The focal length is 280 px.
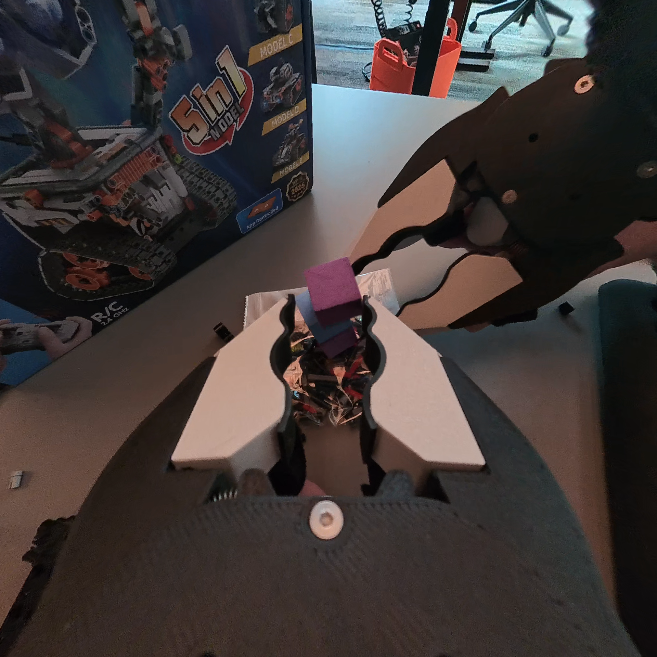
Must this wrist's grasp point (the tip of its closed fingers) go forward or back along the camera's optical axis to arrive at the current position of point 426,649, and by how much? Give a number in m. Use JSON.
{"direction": "back", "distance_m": 0.115}

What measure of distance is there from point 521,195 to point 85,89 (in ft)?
0.688

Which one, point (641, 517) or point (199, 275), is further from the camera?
point (199, 275)

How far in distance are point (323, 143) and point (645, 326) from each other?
1.165 feet

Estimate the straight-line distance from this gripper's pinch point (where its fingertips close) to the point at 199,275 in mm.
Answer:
164

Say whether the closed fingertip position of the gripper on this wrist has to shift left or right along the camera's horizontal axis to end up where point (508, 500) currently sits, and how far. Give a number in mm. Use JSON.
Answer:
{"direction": "right", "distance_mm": 36}

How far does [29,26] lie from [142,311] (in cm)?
17.4

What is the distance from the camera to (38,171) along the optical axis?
0.141m

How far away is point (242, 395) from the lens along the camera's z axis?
7.9 cm

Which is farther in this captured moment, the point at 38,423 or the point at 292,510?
the point at 38,423

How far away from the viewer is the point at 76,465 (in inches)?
7.34

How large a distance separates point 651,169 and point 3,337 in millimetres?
349

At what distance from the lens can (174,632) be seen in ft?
0.124

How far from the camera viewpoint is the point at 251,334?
10.4 centimetres

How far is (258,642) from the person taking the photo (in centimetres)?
3.7

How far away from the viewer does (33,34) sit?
0.113m

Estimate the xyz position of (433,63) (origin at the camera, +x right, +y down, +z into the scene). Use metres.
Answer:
(0.439, -1.110, 1.153)

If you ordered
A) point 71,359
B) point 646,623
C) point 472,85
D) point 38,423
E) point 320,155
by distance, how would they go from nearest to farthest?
point 646,623
point 38,423
point 71,359
point 320,155
point 472,85

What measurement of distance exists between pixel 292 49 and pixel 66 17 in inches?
4.95

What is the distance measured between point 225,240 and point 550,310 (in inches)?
11.34

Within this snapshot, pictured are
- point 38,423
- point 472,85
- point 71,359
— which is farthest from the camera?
point 472,85

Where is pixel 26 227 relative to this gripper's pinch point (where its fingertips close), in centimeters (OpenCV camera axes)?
(-16.7, -4.0, 0.1)

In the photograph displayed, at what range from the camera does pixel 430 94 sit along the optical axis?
5.128ft

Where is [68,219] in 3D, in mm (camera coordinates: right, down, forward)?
(-154, -65, 164)

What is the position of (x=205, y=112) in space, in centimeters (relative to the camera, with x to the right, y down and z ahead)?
(-7.8, -13.7, 17.5)

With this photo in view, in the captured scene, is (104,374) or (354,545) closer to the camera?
(354,545)

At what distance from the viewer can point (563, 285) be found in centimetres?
12.1
